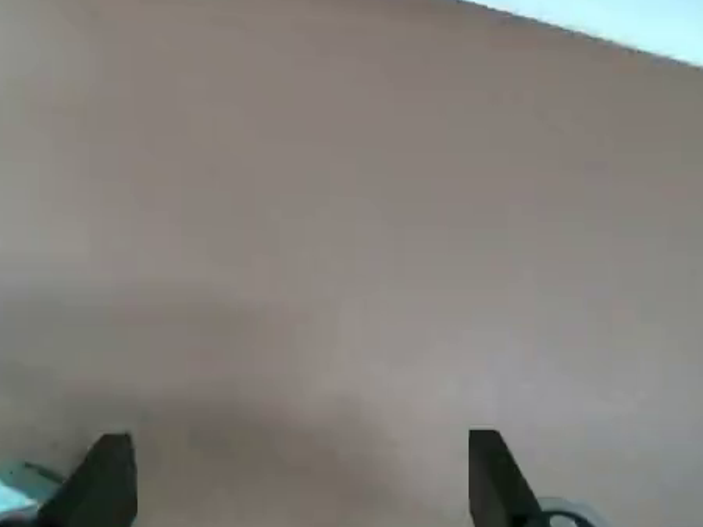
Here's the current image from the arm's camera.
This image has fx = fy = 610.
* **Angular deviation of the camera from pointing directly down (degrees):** 10
